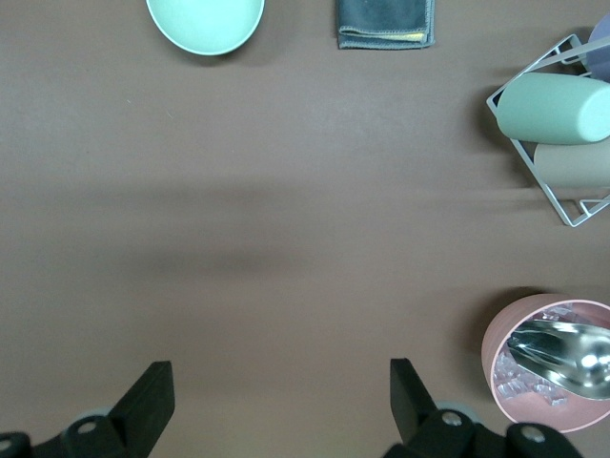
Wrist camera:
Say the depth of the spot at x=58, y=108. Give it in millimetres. 490 mm
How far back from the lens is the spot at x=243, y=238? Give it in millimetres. 534 mm
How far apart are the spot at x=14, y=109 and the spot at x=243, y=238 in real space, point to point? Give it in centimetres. 34.9 cm
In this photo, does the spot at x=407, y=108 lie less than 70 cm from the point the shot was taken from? yes
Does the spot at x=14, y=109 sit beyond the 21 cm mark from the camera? yes
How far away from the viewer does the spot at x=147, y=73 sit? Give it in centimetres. 48.4 cm
